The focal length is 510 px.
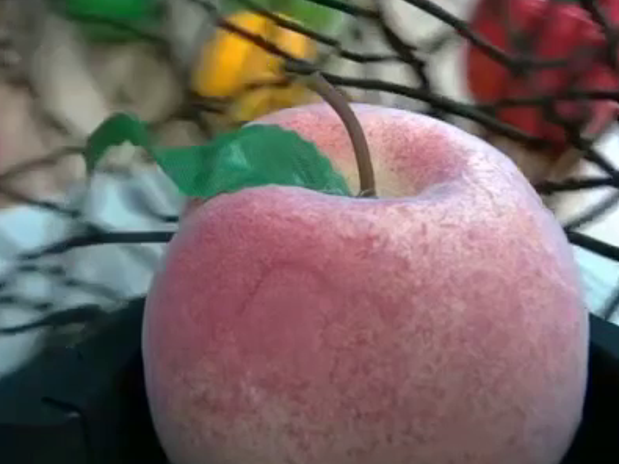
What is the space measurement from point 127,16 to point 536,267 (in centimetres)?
32.2

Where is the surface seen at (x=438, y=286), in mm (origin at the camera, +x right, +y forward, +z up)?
(16, 62, -7)

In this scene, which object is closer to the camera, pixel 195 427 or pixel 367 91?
pixel 195 427

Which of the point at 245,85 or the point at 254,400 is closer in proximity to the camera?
the point at 254,400

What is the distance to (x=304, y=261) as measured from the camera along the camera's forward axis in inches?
2.50

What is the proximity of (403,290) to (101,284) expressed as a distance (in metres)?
0.180

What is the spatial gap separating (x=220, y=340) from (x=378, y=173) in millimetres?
39

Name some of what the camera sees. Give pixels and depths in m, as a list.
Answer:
- pink peach (362, 306): 0.061 m

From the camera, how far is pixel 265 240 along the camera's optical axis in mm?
66

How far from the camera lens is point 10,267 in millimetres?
219

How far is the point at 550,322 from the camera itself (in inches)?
2.55

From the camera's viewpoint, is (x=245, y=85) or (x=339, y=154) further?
(x=245, y=85)

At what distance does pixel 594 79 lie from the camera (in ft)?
0.661

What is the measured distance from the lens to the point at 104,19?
318 mm

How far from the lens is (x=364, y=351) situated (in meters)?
0.060

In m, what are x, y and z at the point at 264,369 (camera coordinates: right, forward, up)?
(-0.005, 0.062, -0.016)

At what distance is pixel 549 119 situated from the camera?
0.707 feet

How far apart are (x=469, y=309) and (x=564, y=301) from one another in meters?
0.016
